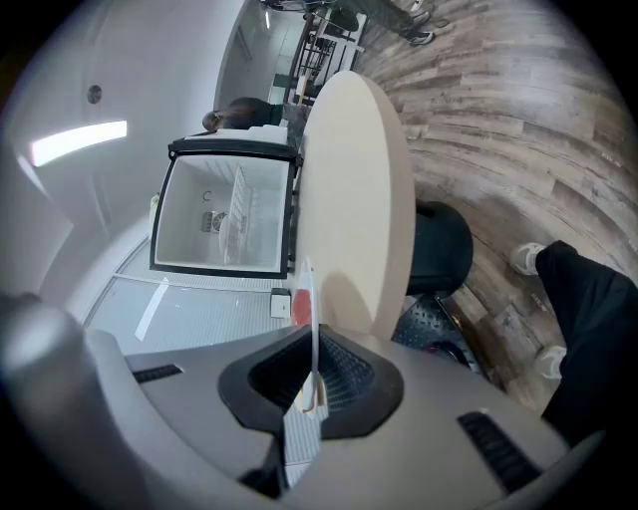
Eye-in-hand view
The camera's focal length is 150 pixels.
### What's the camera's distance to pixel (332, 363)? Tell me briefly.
Relative to the camera, pixel (332, 363) sits at a depth of 86mm.

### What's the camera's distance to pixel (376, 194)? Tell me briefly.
Relative to the camera, pixel (376, 194) sits at a depth of 104mm.

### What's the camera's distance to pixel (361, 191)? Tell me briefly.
Relative to the camera, pixel (361, 191) sits at a depth of 129mm.

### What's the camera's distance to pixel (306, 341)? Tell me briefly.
Relative to the camera, pixel (306, 341) sits at a depth of 93mm.

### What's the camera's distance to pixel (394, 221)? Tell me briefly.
Relative to the camera, pixel (394, 221) sits at a depth of 91mm.

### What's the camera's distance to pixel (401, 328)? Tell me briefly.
Relative to the camera, pixel (401, 328) sits at a depth of 685mm.

